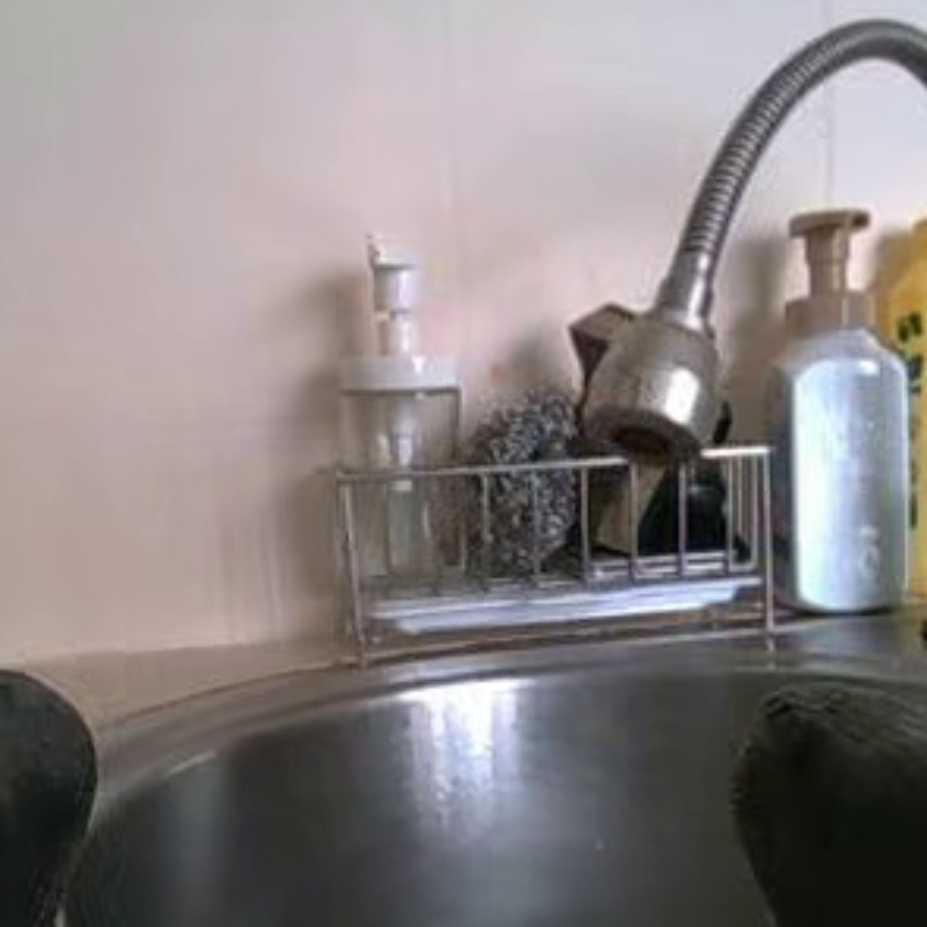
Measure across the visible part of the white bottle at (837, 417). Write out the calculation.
Physical size ≈ 18.5 cm
Endpoints: (830, 211), (844, 610)
Size in pixels = √((844 - 830)² + (610 - 211)²) = 399 px
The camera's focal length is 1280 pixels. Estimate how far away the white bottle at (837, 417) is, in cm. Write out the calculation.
Distance = focal length · physical size / size in pixels = 1280 · 18.5 / 399 = 59.3 cm
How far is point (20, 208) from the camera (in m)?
0.601
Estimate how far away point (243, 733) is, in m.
0.505
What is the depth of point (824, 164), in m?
0.627
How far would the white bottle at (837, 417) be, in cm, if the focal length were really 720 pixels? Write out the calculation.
Distance = focal length · physical size / size in pixels = 720 · 18.5 / 399 = 33.4 cm
